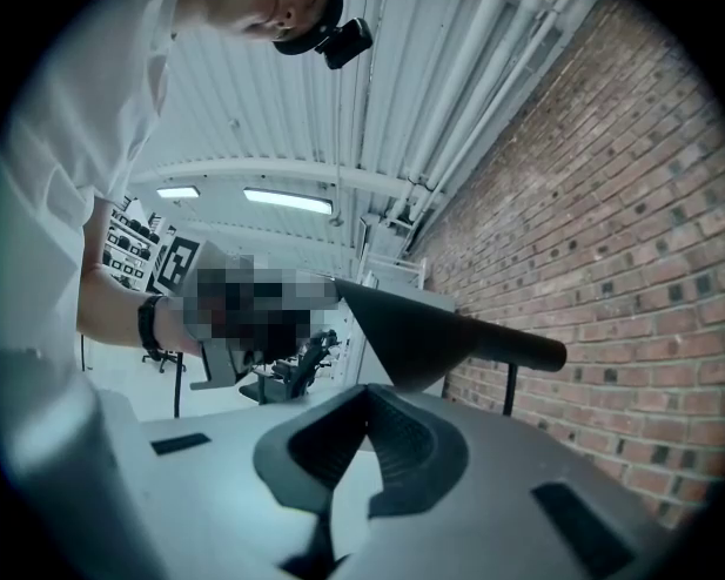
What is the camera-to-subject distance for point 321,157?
5.645 ft

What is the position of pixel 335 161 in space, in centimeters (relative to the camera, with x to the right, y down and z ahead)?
(-31.1, -144.6, 173.9)

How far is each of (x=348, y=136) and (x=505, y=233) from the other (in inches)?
64.35

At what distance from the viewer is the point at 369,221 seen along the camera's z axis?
2.296 m

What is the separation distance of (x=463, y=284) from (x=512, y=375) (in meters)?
1.014

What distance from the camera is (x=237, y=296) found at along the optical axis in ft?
0.453

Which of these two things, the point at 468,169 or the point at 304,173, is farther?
the point at 304,173

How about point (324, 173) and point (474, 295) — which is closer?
point (474, 295)

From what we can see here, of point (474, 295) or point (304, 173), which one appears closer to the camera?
point (474, 295)

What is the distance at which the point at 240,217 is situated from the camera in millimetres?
3162

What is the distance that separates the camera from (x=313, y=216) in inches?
111.39

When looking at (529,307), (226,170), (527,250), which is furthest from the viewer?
(226,170)

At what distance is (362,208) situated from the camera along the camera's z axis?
243.9cm

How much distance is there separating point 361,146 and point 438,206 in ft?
3.417

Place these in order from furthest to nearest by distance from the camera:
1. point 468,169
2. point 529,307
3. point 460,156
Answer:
point 468,169, point 460,156, point 529,307

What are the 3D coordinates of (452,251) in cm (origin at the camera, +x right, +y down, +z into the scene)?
(70.8, -30.3, 128.3)

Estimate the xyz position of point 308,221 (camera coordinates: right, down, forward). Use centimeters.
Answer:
(-96.6, -122.6, 299.0)

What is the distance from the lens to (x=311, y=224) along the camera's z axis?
3085mm

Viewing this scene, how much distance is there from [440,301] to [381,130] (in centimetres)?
158.1

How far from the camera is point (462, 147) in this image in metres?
0.955

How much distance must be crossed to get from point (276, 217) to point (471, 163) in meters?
3.146

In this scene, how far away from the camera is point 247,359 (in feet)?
0.509

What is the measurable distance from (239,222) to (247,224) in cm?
20.9
